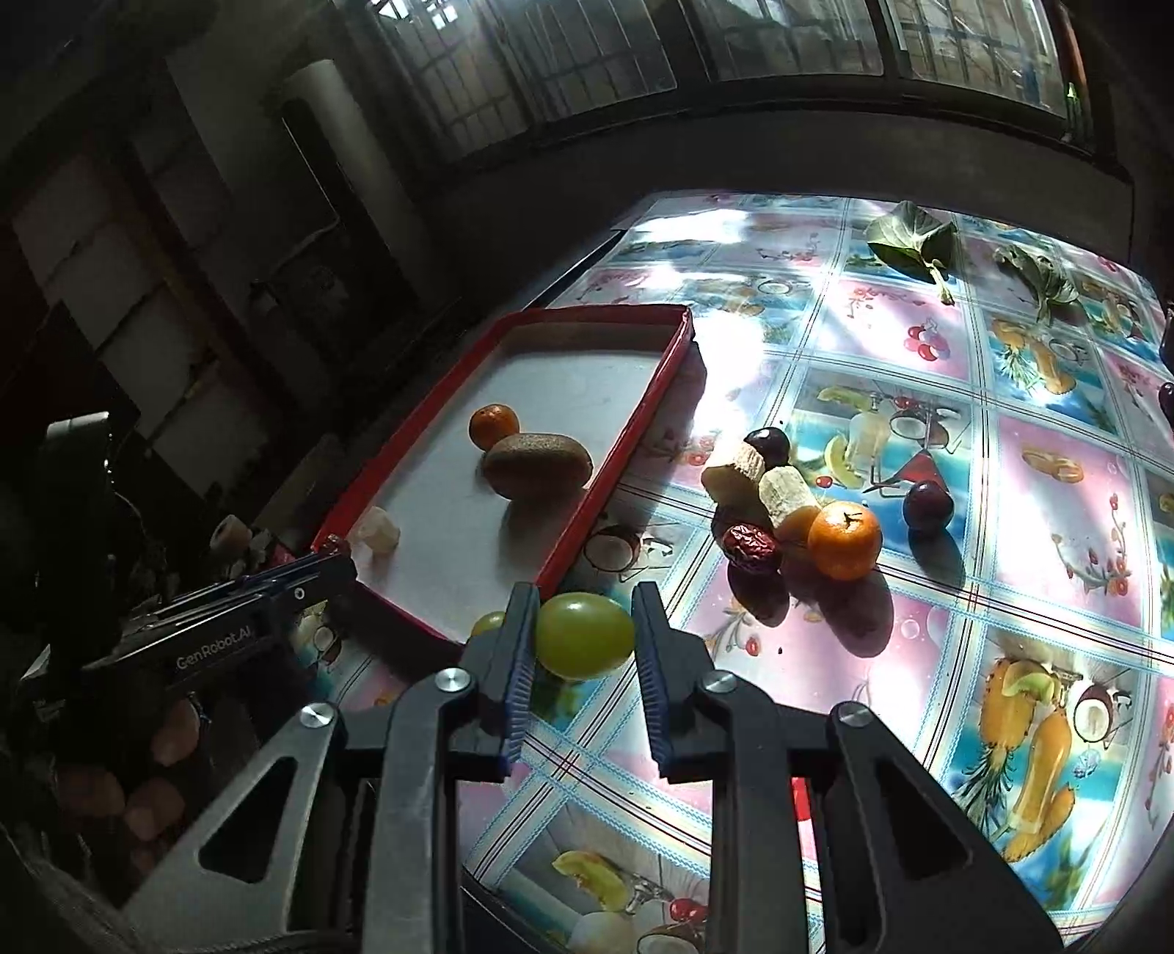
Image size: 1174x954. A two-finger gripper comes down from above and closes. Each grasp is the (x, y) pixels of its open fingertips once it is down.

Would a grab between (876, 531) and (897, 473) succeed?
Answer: No

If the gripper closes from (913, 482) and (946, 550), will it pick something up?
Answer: Yes

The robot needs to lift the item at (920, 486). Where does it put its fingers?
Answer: [[883, 498], [963, 539]]

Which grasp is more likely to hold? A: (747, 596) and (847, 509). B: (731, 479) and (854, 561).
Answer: A

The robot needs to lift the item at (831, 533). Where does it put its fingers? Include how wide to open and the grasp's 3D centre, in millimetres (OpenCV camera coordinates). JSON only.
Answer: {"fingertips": [[703, 563], [826, 494]], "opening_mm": 74, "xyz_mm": [92, 22, 208]}

